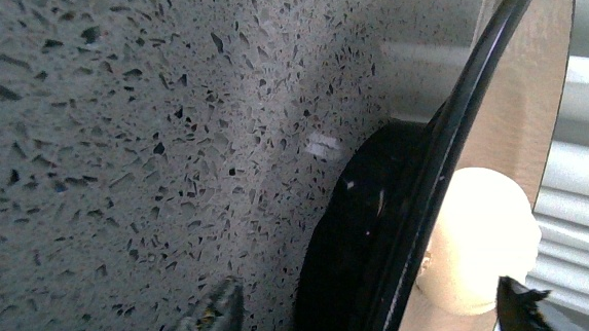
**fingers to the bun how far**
I'd put it at 5.8 cm.

